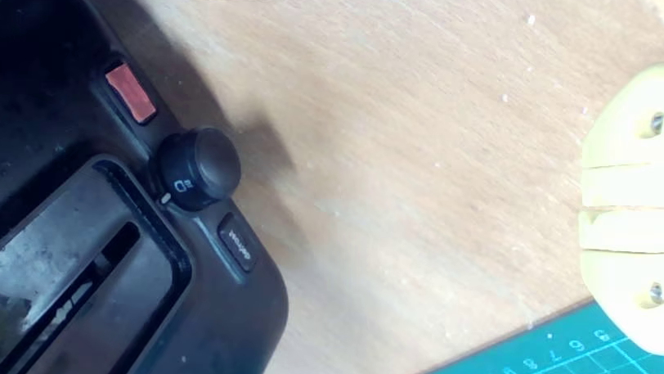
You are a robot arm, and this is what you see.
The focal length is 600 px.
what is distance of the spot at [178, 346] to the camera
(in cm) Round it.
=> 25 cm
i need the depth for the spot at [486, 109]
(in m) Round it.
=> 0.28 m
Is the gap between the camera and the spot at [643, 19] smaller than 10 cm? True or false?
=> False
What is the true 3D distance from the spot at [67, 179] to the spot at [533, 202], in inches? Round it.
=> 8 in
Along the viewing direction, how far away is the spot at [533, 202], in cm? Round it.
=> 30 cm
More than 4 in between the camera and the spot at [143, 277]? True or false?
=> True
